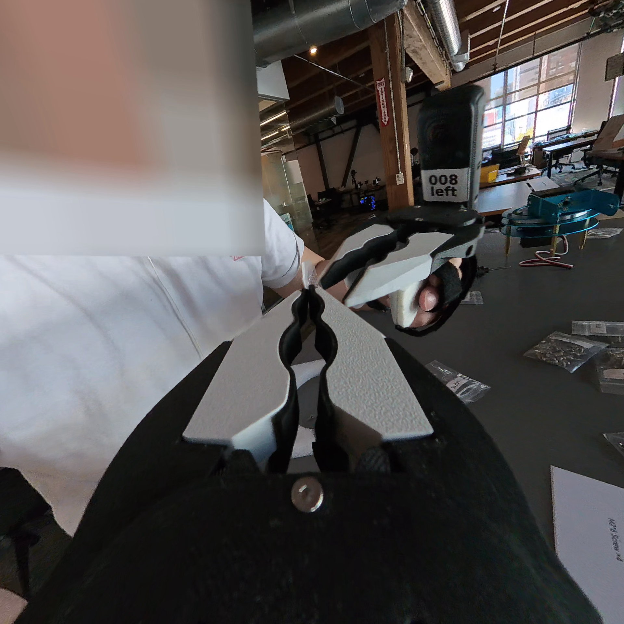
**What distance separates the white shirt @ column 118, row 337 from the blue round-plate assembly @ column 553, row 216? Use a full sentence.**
The 3D distance between the white shirt @ column 118, row 337 and the blue round-plate assembly @ column 553, row 216 comes to 20.8in.

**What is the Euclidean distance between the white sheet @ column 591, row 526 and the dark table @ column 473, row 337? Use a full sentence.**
Measured point to point, the white sheet @ column 591, row 526 and the dark table @ column 473, row 337 are 7.4in apart.

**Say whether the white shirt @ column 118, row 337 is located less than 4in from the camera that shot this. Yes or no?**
No.

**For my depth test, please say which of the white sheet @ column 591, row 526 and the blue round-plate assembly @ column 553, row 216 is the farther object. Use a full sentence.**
Of the two, the white sheet @ column 591, row 526 and the blue round-plate assembly @ column 553, row 216, the farther is the blue round-plate assembly.

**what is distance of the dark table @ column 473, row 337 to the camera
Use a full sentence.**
The dark table @ column 473, row 337 is at a depth of 12.1in.

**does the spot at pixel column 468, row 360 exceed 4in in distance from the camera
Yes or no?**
Yes.

